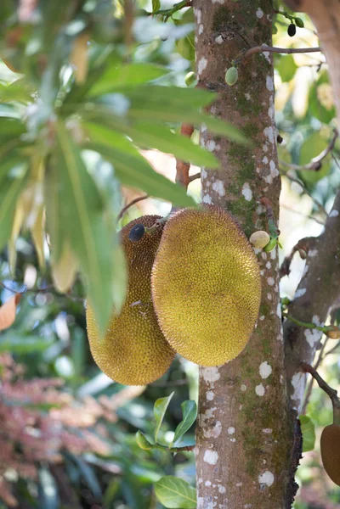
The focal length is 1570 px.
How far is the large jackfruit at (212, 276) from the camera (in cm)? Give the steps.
Opposite edges: (205, 205), (205, 367)
Physical span: about 39.6 cm
Apparent span = 367 - 205 = 162 px
Distance from the camera = focal length * physical span / apparent span = 1570 * 39.6 / 162 = 383.8 cm
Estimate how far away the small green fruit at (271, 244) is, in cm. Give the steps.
Opposite edges: (276, 237), (266, 252)
Physical span: about 4.5 cm
Apparent span = sqrt((276 - 266)^2 + (252 - 237)^2) = 18 px
Distance from the camera = focal length * physical span / apparent span = 1570 * 4.5 / 18 = 392.5 cm
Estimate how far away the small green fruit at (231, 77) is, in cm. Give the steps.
Opposite edges: (231, 66), (231, 86)
Physical span: about 5.0 cm
Apparent span = 86 - 66 = 20 px
Distance from the camera = focal length * physical span / apparent span = 1570 * 5.0 / 20 = 392.5 cm
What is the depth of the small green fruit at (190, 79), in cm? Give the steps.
Opposite edges: (190, 71), (190, 85)
Physical span: about 3.9 cm
Apparent span = 85 - 71 = 14 px
Distance from the camera = focal length * physical span / apparent span = 1570 * 3.9 / 14 = 437.4 cm
